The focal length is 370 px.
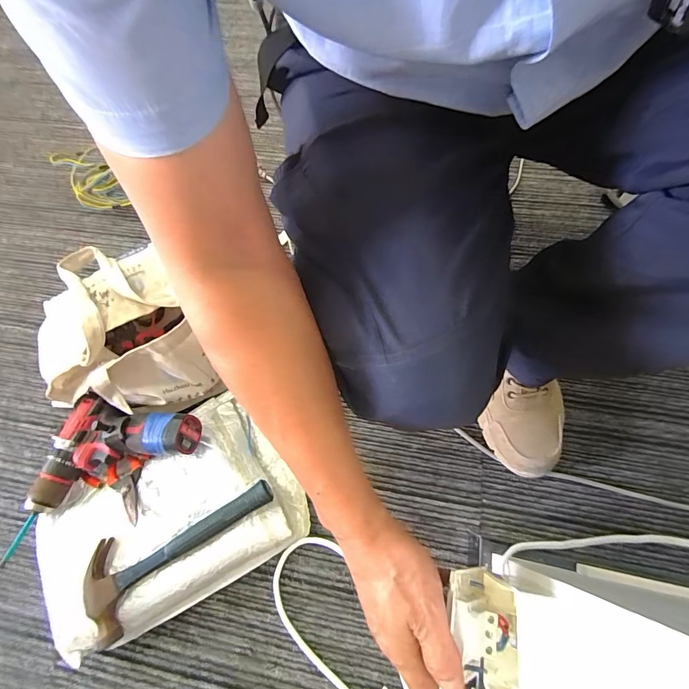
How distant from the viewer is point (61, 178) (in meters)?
0.82

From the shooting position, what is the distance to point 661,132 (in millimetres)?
242

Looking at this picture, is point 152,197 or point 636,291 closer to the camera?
point 152,197

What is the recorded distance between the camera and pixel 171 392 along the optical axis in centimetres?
53.8

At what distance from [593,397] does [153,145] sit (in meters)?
0.62

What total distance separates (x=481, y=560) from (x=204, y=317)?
0.41 m

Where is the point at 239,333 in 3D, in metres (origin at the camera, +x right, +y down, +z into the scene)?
(-0.069, -0.007, 0.245)

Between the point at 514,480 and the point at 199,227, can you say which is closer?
the point at 199,227

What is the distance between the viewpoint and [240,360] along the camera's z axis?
252 millimetres

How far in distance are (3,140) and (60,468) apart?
0.86 m

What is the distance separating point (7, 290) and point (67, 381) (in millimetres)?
341

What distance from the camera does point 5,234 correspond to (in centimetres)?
75.3

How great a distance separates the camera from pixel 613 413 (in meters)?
0.55

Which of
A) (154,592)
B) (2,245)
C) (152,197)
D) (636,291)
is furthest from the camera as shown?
(2,245)

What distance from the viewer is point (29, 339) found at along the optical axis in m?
0.65

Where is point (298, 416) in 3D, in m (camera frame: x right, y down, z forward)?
(-0.032, 0.050, 0.260)

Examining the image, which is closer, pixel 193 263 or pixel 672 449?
pixel 193 263

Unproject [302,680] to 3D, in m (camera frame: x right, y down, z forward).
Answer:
(-0.050, 0.401, 0.446)

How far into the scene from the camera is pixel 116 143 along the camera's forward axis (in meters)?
0.18

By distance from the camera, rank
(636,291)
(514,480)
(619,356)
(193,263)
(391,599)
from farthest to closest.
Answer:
(514,480), (619,356), (636,291), (391,599), (193,263)

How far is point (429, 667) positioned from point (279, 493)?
0.30 metres

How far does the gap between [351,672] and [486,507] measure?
25.8 cm

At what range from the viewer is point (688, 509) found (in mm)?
494
